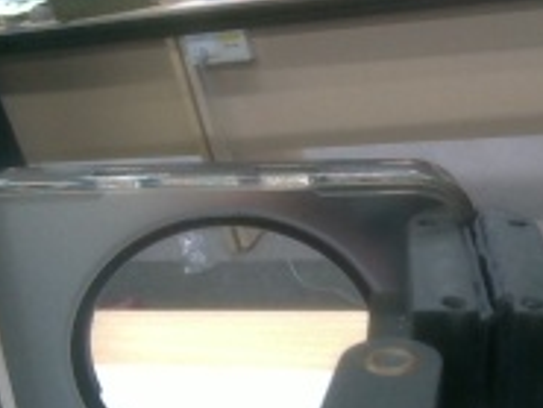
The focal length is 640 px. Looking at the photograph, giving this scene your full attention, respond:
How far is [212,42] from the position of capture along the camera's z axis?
173.3 centimetres

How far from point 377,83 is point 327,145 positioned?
9.40 inches

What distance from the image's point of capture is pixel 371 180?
0.413ft

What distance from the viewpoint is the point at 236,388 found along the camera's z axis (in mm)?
469

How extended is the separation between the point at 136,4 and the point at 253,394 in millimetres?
1505

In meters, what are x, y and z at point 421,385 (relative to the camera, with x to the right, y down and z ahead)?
(0.016, 0.019, 0.065)

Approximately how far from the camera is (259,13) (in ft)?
4.574

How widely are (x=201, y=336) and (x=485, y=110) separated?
1237 millimetres

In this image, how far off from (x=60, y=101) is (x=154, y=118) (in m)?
0.289

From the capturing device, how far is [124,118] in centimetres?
195.9

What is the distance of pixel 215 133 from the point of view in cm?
187.7

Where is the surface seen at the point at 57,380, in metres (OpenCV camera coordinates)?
(-0.049, 0.042, 0.164)

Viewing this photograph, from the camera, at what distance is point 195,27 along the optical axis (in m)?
1.455

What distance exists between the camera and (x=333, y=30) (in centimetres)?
161.3

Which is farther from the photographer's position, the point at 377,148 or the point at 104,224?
the point at 377,148

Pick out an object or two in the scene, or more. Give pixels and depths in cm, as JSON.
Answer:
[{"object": "case", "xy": [19, 344], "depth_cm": 15.9}]

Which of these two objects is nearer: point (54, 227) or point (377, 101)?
point (54, 227)
